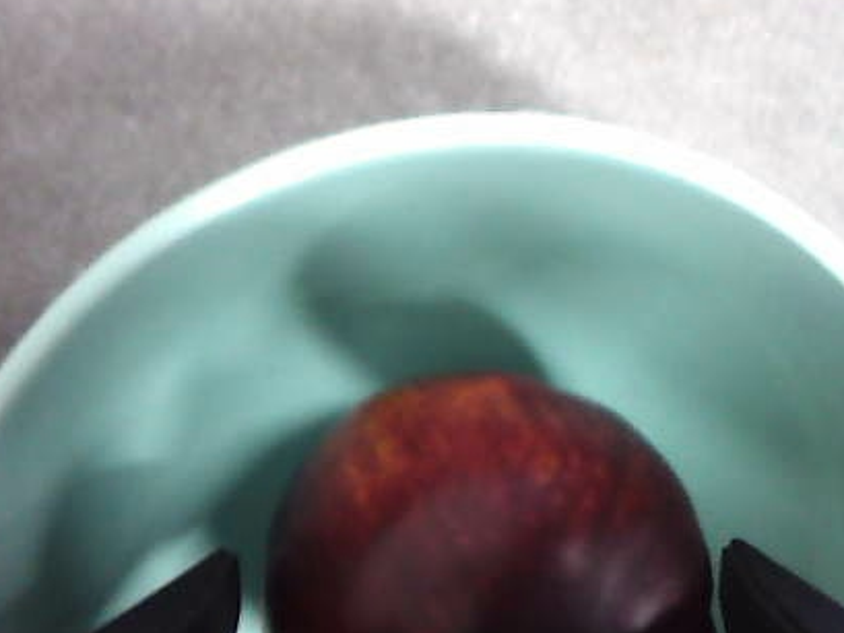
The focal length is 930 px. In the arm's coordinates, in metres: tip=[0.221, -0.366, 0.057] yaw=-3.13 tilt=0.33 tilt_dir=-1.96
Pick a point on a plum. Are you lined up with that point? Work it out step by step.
Plum: at (496, 609)
Going straight down, the gripper lands at: (491, 572)
Offset right in the picture ≈ -0.003 m
Offset up in the picture ≈ 0.004 m
Picture right, in the arm's axes = (cos(yaw), sin(yaw)) = (cos(-3.13), sin(-3.13)) = (-1.000, -0.012)
Picture up, in the arm's axes = (-sin(yaw), cos(yaw)) = (0.012, -1.000)
Move = offset right * picture right + offset up * picture up = -0.003 * (-1.000, -0.012) + 0.004 * (0.012, -1.000) = (0.003, -0.004) m
New position = tip + move = (0.221, -0.366) + (0.003, -0.004) = (0.224, -0.370) m
Distance to move = sqrt(0.003^2 + (-0.004)^2) = 0.005 m
Lined up (within 0.02 m)? 0.005 < 0.02, so yes
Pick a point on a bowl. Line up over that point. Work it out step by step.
Bowl: at (118, 388)
Going straight down, the gripper lands at: (491, 572)
Offset right in the picture ≈ -0.046 m
Offset up in the picture ≈ 0.026 m
Picture right, in the arm's axes = (cos(yaw), sin(yaw)) = (cos(-3.13), sin(-3.13)) = (-1.000, -0.012)
Picture up, in the arm's axes = (-sin(yaw), cos(yaw)) = (0.012, -1.000)
Move = offset right * picture right + offset up * picture up = -0.046 * (-1.000, -0.012) + 0.026 * (0.012, -1.000) = (0.046, -0.025) m
New position = tip + move = (0.221, -0.366) + (0.046, -0.025) = (0.267, -0.391) m
Distance to move = sqrt(0.046^2 + (-0.025)^2) = 0.052 m
Already lined up (within 0.02 m)? 0.052 >= 0.02, so no
